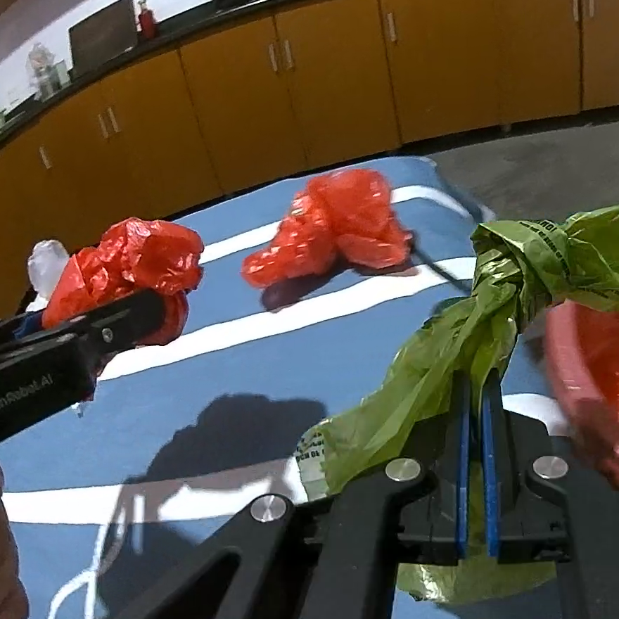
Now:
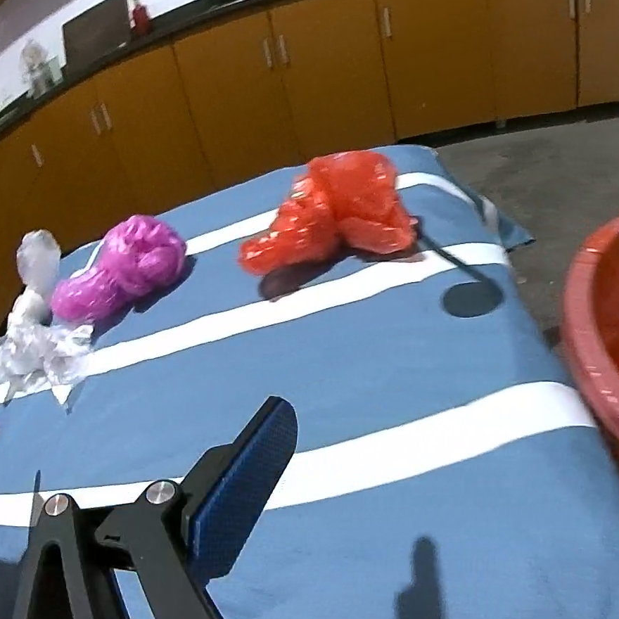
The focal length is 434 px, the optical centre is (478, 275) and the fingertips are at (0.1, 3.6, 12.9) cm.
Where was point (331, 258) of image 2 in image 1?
[329, 271]
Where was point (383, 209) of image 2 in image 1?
[378, 226]
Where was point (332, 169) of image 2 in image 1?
[329, 187]
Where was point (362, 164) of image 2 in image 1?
[358, 183]
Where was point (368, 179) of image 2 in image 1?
[363, 196]
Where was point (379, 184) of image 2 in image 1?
[374, 202]
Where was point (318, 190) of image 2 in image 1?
[317, 207]
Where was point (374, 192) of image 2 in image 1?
[369, 209]
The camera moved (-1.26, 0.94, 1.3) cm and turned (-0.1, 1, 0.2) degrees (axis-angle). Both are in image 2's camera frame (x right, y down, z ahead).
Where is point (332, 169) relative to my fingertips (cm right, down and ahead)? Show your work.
In image 1: (329, 187)
Lens distortion: too large to triangulate
Estimated depth ≈ 27.1 cm
Right of the camera ≈ -9.7 cm
Down from the camera ≈ -7.1 cm
Offset = (right, down, depth) - fingertips = (-9.7, -7.1, 27.1) - (0.1, 3.6, 12.9) = (-9.8, -10.7, 14.2) cm
Would the fingertips close on that exact spot? no
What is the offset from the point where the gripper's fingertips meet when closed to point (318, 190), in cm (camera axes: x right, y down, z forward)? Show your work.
In image 1: (317, 207)
Lens distortion: too large to triangulate
Estimated depth ≈ 27.7 cm
Right of the camera ≈ -10.8 cm
Down from the camera ≈ -5.8 cm
Offset = (right, down, depth) - fingertips = (-10.8, -5.8, 27.7) - (0.1, 3.6, 12.9) = (-10.9, -9.4, 14.8) cm
Would the fingertips close on that exact spot? no
